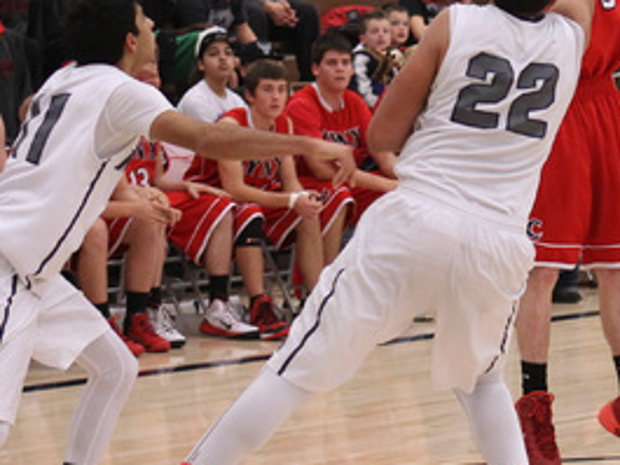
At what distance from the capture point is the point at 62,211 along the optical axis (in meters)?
5.01

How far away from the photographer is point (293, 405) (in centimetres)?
497

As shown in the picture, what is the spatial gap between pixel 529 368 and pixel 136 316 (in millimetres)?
3450

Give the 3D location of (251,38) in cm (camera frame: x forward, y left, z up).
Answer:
(1137, 35, 114)

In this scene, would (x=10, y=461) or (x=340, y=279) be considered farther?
(x=10, y=461)

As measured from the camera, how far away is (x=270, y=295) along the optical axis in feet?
34.2

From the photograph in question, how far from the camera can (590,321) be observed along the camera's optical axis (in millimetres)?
10142

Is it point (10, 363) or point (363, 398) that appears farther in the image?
point (363, 398)

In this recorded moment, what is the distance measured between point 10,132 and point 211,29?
1.24m

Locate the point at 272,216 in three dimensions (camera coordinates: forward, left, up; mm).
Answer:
(10017, 193, 85)

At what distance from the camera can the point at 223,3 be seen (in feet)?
37.7

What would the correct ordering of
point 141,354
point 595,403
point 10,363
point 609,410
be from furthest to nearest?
1. point 141,354
2. point 595,403
3. point 609,410
4. point 10,363

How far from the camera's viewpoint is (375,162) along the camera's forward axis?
32.9 ft

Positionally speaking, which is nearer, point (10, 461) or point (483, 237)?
point (483, 237)

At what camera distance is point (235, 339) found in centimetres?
968

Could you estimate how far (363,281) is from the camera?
4976 millimetres

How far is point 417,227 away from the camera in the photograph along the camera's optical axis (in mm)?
4940

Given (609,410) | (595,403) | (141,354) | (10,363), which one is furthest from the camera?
(141,354)

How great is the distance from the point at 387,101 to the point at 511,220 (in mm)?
454

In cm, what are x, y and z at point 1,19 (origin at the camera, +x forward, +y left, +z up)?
(1069, 170, 117)

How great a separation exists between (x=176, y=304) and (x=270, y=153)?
5.34 m

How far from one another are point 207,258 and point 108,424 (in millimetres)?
4471

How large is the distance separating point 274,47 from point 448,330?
682cm
